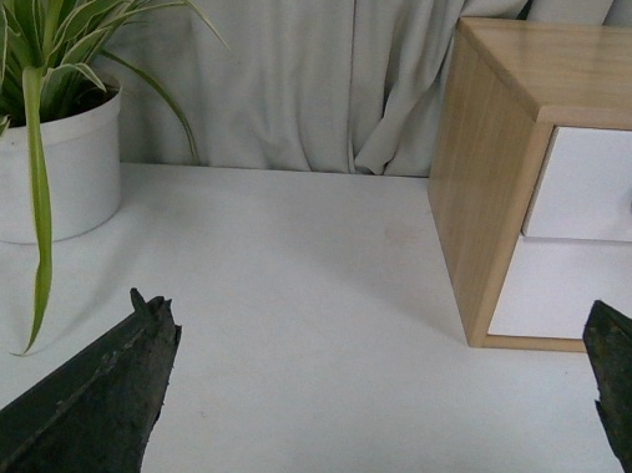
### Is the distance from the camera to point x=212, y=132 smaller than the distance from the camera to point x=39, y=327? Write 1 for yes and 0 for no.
0

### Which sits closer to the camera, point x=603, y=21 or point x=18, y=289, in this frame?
point x=18, y=289

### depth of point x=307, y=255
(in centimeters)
50.6cm

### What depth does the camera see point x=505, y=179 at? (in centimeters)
33.9cm

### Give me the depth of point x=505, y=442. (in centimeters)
34.3cm

